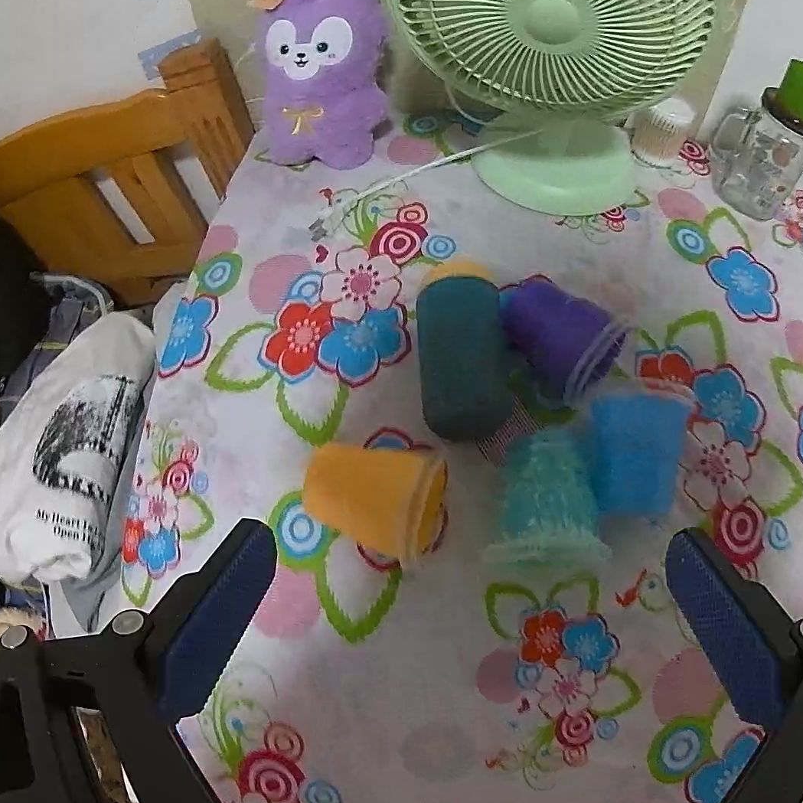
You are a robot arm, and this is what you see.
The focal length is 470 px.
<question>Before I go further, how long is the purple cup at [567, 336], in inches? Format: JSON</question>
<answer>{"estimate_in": 3.4}</answer>
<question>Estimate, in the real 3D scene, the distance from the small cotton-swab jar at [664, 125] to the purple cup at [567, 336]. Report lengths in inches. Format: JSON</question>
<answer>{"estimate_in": 12.2}</answer>
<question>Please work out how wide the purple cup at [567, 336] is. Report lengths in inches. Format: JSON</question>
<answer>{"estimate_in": 2.3}</answer>
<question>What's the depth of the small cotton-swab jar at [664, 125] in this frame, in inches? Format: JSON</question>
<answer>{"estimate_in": 16.2}</answer>
